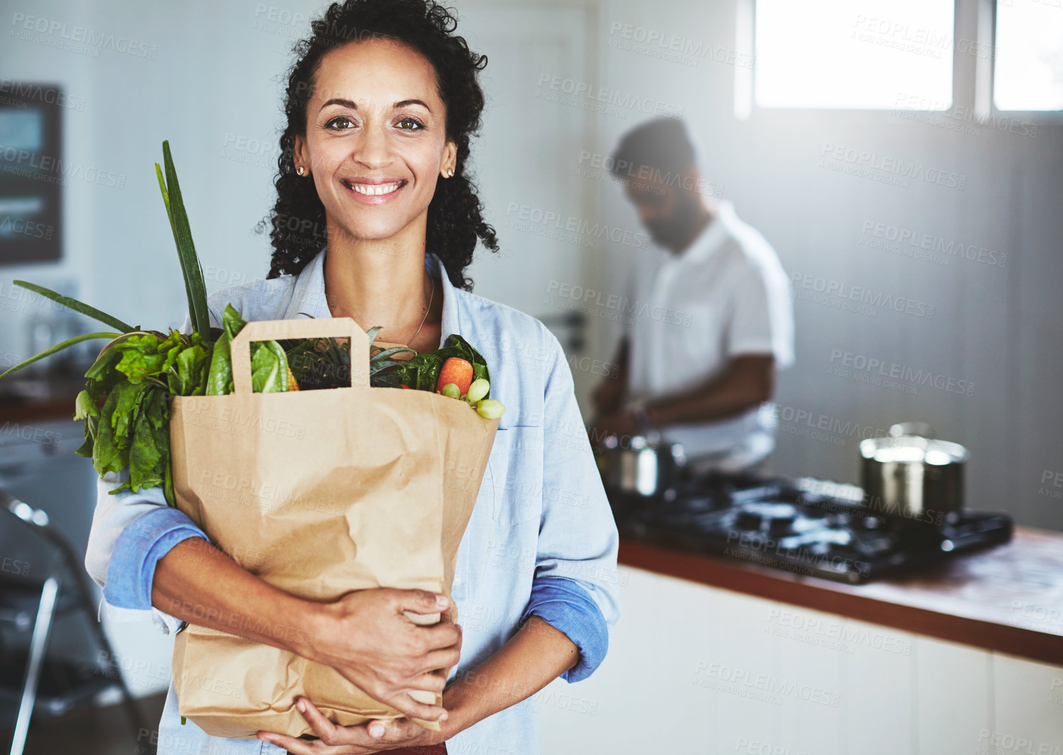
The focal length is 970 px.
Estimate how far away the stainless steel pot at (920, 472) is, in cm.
210.2
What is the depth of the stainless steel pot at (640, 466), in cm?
231.8
